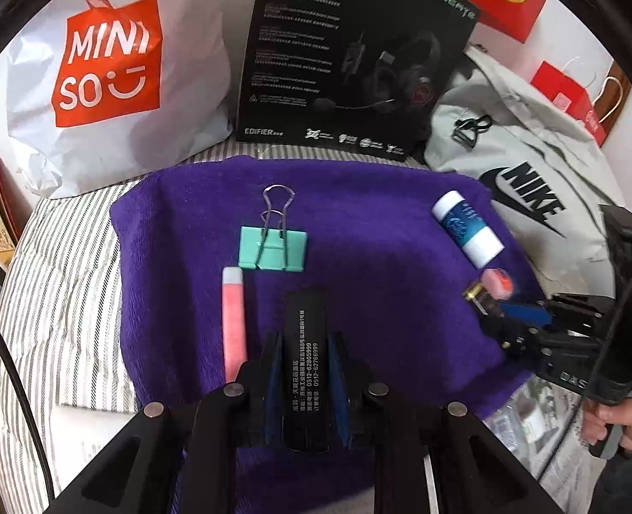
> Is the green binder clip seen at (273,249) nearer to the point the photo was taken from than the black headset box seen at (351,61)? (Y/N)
Y
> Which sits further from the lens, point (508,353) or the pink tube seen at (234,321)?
point (508,353)
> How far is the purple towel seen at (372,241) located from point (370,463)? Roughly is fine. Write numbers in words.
sixteen centimetres
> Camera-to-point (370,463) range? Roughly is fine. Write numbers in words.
eleven centimetres
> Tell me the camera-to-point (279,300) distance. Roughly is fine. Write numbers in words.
sixteen centimetres
